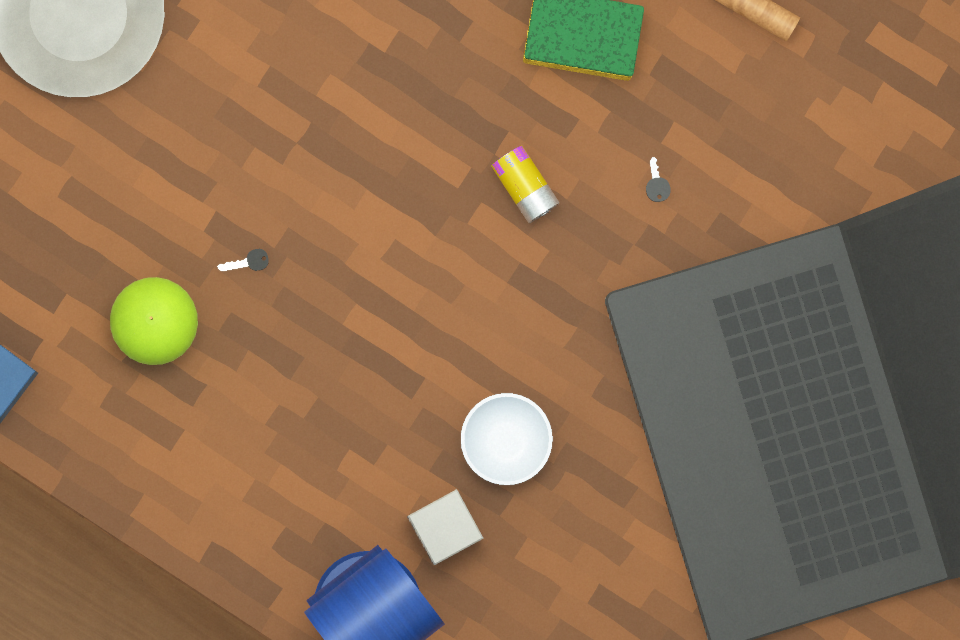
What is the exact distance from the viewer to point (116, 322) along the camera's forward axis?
10.294ft

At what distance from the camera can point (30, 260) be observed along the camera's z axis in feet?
10.484

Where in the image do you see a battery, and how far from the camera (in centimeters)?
(525, 184), 318.2 centimeters

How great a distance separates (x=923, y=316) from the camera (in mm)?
3130

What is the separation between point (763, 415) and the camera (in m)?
3.195

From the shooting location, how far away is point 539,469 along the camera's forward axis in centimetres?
317.3

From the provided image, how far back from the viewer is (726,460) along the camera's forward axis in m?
3.193

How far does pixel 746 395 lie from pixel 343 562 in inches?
15.10

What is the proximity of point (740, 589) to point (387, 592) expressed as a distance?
60.0 cm

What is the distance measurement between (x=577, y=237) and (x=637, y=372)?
131 mm

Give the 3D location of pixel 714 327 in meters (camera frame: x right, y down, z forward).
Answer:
(0.206, 0.007, 3.200)

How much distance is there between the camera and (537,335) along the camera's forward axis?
3206 mm

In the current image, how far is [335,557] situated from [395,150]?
1.190 ft

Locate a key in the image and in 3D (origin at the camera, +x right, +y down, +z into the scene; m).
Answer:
[657,184], at (0.157, -0.120, 3.216)

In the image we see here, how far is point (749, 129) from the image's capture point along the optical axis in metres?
3.225

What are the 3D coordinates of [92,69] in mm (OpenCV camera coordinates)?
(-341, -221, 3199)
